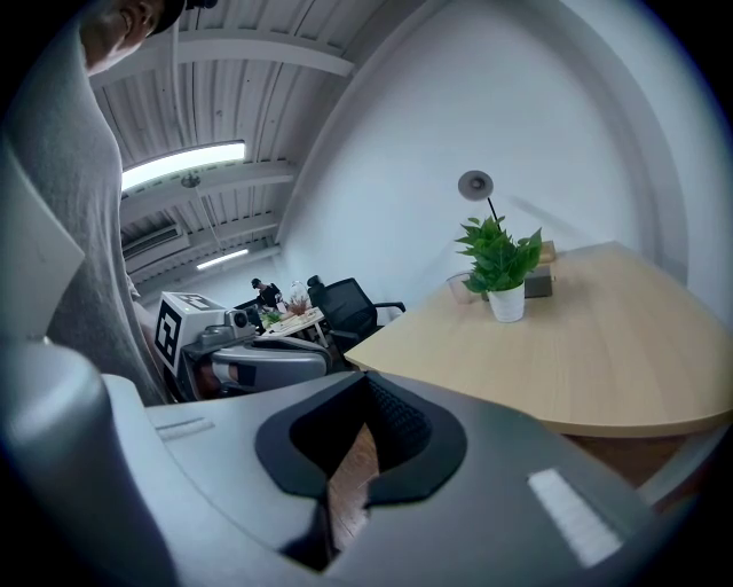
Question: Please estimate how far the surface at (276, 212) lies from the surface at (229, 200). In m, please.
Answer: 1.138

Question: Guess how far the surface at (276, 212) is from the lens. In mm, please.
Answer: 3382

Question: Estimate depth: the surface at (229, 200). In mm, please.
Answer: 2317

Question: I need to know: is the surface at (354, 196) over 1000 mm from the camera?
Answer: yep

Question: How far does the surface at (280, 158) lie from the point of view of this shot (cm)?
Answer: 202.9

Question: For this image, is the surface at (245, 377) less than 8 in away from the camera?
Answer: yep

